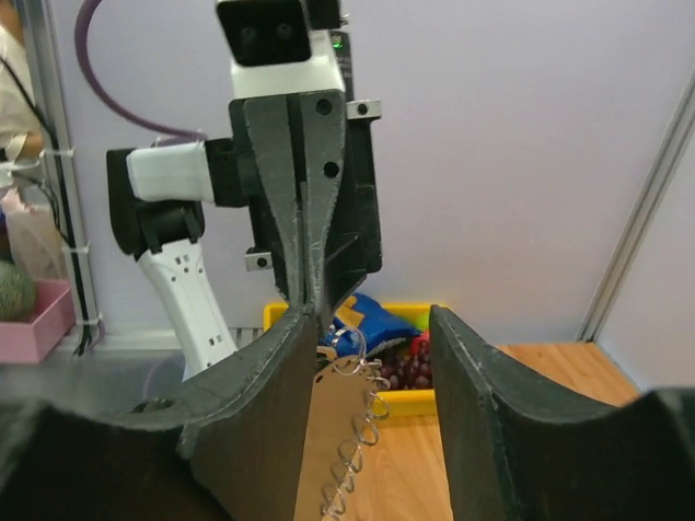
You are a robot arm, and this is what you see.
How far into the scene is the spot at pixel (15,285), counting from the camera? 78.2 centimeters.
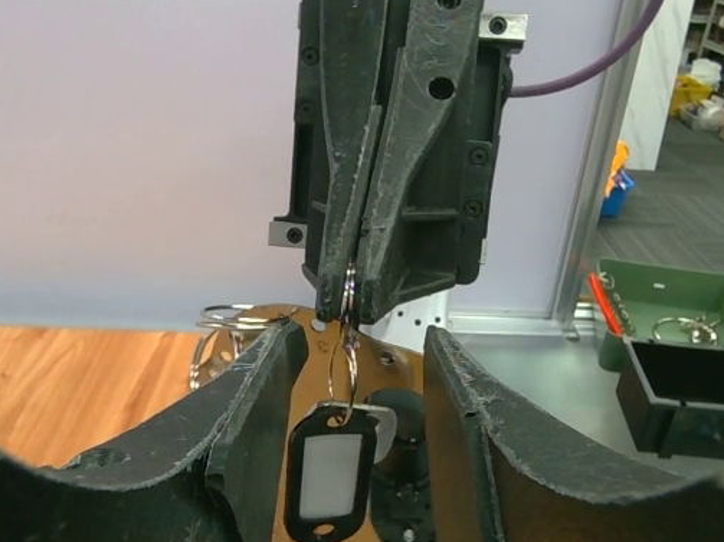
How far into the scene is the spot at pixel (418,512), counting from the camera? 60.2 centimeters.
